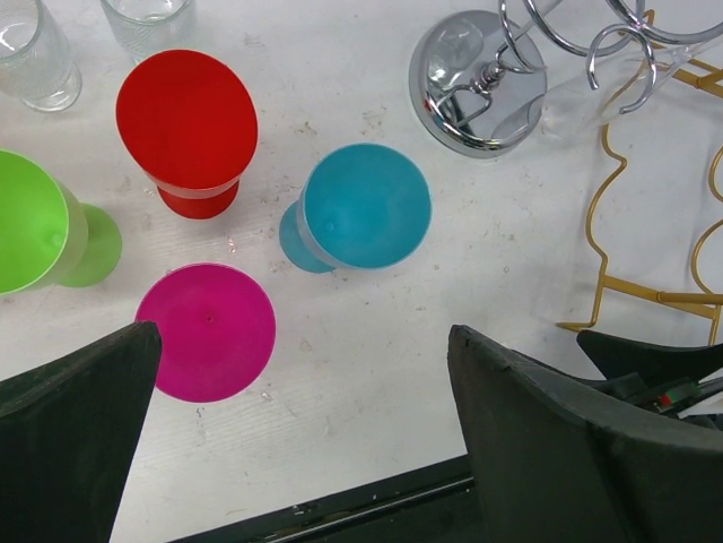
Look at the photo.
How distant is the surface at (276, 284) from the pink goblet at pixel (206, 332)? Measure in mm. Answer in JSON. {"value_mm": 179}
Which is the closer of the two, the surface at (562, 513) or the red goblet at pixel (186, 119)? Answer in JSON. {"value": "surface at (562, 513)"}
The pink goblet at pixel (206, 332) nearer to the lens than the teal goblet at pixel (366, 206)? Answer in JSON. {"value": true}
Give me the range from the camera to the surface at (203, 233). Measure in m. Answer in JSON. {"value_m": 0.442}
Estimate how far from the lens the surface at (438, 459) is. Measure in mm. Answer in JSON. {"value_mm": 500}
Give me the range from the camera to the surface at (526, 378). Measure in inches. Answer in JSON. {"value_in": 3.9}
